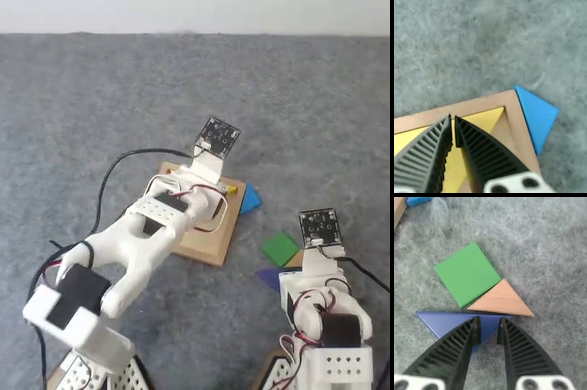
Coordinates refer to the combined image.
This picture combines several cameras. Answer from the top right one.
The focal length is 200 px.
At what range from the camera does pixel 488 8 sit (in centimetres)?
14.7

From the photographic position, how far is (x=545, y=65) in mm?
140

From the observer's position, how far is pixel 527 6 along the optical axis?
14.8 centimetres

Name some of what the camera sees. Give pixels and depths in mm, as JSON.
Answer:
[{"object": "yellow triangle", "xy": [484, 117], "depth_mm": 129}]

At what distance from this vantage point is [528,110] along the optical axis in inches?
5.19

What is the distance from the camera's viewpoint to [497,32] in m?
0.144

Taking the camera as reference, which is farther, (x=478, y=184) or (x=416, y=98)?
(x=416, y=98)

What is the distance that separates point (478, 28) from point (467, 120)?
0.066 metres

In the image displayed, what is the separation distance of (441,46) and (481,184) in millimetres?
99

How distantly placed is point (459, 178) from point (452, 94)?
5.4cm

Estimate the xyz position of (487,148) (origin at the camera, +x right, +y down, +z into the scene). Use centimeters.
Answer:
(-0.1, 2.5, 9.7)

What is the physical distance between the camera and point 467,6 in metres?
0.147

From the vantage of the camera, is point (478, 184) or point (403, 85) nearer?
point (478, 184)

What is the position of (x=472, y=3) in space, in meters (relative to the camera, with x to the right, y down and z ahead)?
(-0.014, -0.069, 0.148)

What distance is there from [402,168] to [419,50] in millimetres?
87

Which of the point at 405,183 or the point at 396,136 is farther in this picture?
the point at 396,136

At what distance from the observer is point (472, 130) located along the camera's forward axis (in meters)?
0.109

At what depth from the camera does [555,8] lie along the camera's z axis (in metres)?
0.148
